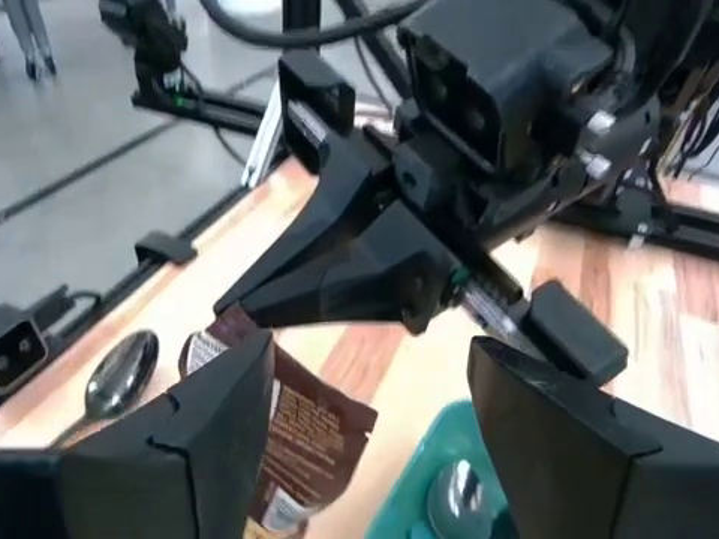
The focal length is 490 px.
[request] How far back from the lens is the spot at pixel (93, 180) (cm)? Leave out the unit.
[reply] 203.2
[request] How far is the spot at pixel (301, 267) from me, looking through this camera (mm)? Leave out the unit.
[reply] 174
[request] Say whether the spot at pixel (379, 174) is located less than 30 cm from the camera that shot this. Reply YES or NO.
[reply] YES.
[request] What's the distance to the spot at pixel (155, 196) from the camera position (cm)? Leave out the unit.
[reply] 198.6
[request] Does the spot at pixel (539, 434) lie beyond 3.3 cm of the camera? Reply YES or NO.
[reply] YES.
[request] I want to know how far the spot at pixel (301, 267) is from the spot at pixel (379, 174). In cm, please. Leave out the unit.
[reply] 4.6
